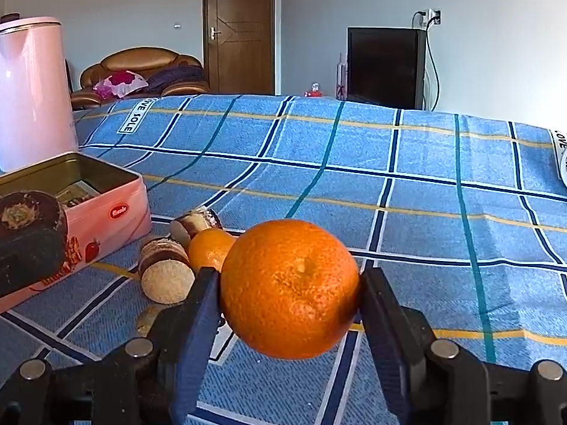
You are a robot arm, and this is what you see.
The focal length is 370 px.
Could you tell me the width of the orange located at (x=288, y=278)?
about 4.2 cm

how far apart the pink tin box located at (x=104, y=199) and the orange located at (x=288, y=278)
about 20.3 cm

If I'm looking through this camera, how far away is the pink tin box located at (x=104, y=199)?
about 25.3 cm

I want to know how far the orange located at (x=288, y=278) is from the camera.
about 10.4 cm

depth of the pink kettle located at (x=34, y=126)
about 42.7 cm

